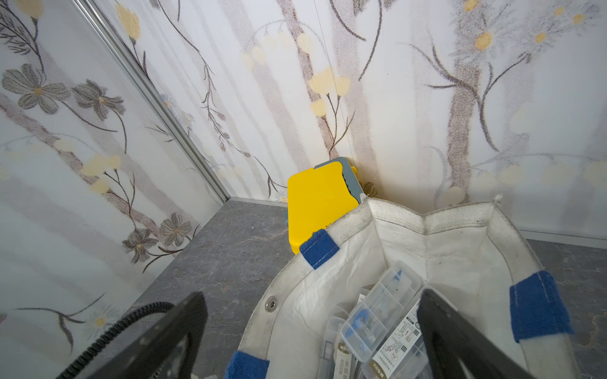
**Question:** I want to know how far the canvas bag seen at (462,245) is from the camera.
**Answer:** 0.232 meters

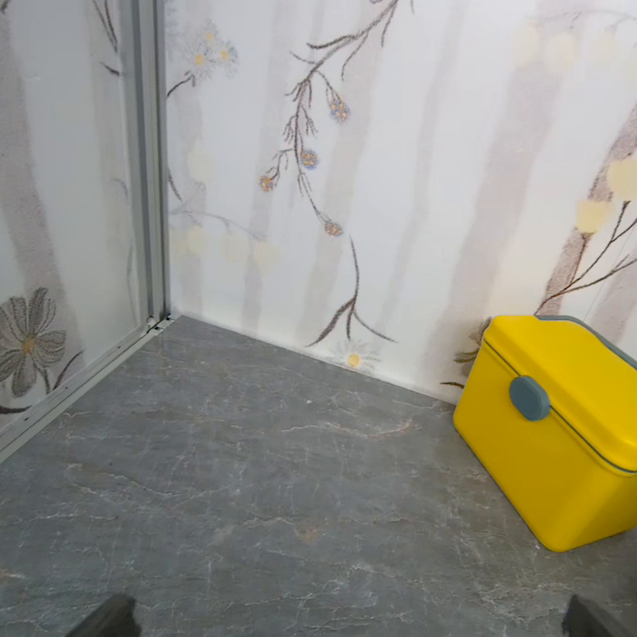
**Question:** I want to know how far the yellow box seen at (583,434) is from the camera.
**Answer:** 0.386 meters

